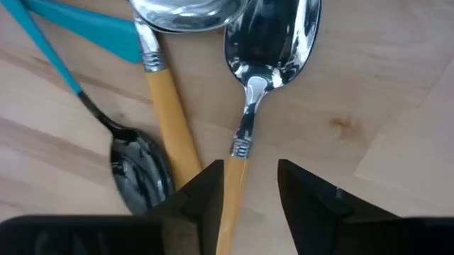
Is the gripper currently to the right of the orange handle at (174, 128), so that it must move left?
yes

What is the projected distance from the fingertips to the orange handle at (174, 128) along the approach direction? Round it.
approx. 1 inch

